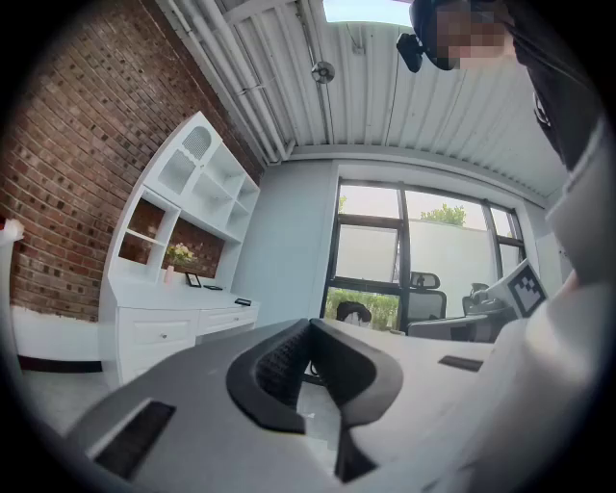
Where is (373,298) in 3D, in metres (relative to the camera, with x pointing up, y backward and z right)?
(-0.602, -1.516, 0.768)

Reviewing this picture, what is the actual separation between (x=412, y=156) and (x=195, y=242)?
2707 millimetres

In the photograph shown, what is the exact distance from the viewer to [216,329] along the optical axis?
681 millimetres

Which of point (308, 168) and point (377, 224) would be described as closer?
point (377, 224)

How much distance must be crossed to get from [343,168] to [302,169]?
0.569 metres

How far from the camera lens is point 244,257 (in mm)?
1689

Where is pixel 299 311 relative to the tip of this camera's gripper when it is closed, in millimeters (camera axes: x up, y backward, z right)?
(-602, -1250, -74)

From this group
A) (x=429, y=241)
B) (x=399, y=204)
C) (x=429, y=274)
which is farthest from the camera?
(x=399, y=204)

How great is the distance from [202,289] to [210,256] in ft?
1.417

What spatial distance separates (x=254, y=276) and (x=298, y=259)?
1.817ft

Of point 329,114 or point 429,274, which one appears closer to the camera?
point 429,274

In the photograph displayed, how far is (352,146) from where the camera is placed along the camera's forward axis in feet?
5.622

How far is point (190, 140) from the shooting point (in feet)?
2.190

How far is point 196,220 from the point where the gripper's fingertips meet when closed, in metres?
1.195

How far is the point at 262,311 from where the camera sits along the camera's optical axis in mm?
1443

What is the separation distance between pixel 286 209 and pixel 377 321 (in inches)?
67.21

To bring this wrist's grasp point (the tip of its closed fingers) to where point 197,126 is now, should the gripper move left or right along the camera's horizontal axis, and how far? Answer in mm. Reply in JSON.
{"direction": "left", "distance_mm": 744}

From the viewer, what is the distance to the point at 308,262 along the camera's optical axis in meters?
1.496

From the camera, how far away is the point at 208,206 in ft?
3.832

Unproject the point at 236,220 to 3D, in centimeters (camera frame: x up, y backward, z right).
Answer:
(26.1, -145.5, -75.0)

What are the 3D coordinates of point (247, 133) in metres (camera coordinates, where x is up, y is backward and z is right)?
(1.392, -1.469, -0.727)

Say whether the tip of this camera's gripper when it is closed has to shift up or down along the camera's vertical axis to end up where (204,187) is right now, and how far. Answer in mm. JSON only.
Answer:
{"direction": "up", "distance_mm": 546}

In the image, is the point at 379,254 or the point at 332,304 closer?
the point at 332,304

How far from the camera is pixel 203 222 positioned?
0.959 meters

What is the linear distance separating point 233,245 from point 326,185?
1.305 meters

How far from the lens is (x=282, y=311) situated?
1398mm

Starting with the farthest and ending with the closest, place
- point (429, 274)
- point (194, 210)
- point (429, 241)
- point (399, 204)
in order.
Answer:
1. point (399, 204)
2. point (429, 241)
3. point (429, 274)
4. point (194, 210)
